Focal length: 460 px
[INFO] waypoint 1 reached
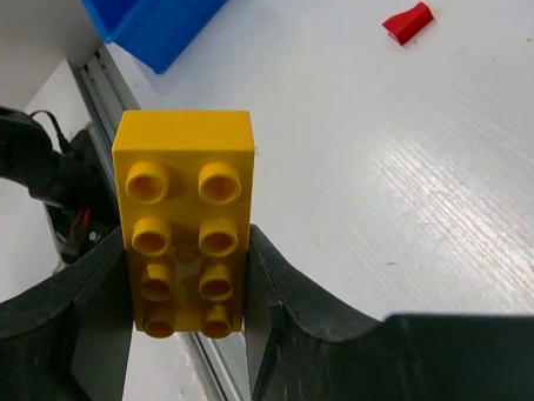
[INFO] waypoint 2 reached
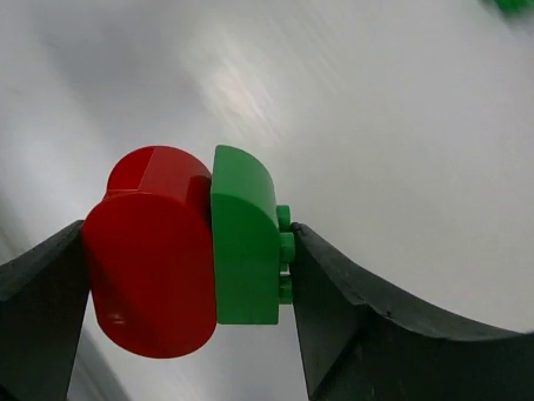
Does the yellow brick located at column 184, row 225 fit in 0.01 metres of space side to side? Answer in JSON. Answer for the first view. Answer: {"estimate": false}
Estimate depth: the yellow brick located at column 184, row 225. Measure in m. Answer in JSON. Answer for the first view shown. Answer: {"estimate_m": 0.112}
